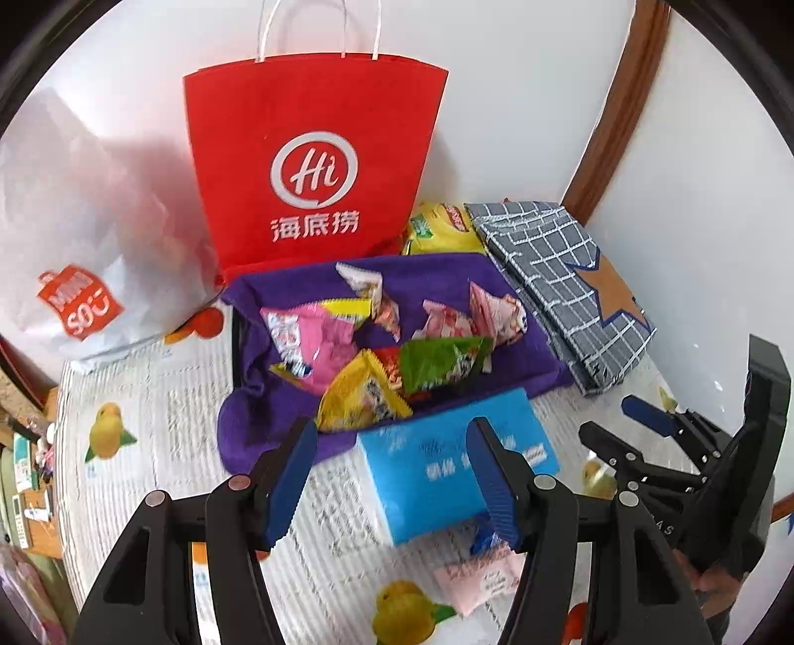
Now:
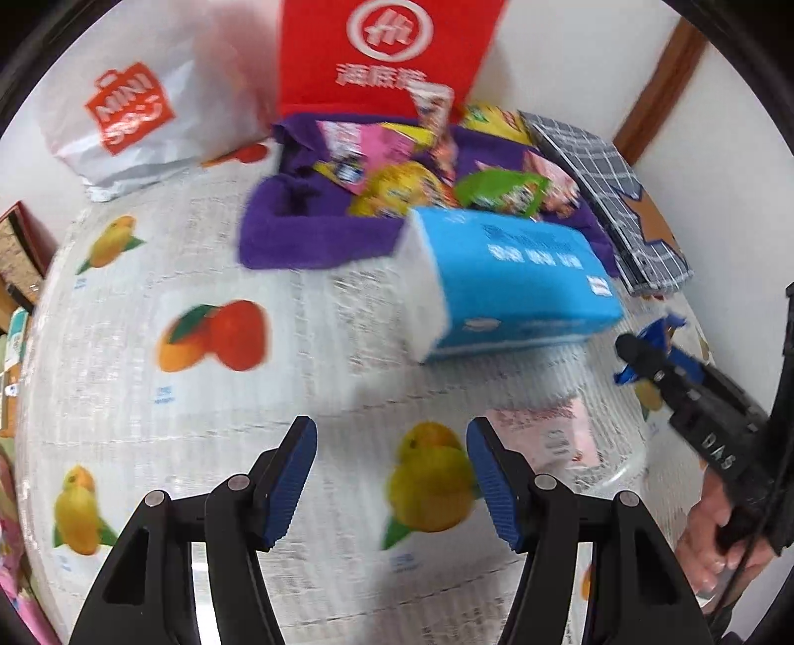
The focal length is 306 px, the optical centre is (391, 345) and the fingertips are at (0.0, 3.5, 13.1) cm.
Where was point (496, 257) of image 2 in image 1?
[431, 479]
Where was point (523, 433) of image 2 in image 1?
[466, 583]
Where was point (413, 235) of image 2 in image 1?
[362, 458]
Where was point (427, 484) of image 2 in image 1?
[401, 619]
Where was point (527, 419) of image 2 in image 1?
[469, 569]
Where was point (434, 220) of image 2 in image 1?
[376, 451]
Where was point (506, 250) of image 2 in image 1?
[440, 465]
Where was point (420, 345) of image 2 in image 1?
[381, 536]
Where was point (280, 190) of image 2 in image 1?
[243, 409]
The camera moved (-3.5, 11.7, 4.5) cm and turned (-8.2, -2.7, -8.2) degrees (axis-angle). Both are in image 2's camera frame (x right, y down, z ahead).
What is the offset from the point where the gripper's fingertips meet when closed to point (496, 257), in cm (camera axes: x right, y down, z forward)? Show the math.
In image 1: (431, 479)
Lens distortion: too large to triangulate
Depth by eye ≈ 16.4 cm
Right of the camera ≈ 6.1 cm
Down from the camera ≈ -5.0 cm
From the fingertips = (right, down, depth) − fingertips = (6.1, -5.0, 16.4) − (0.0, 3.5, 13.1) = (6.1, -8.5, 3.3) cm
Would closing now pinch that exact spot? no
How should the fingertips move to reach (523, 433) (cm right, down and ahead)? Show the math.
In image 1: (466, 583)
Lens distortion: too large to triangulate
Depth by eye ≈ 16.7 cm
Right of the camera ≈ 7.9 cm
Down from the camera ≈ 5.4 cm
From the fingertips = (right, down, depth) − fingertips = (7.9, 5.4, 16.7) − (0.0, 3.5, 13.1) = (7.9, 1.9, 3.6) cm
Would closing now pinch that exact spot? no
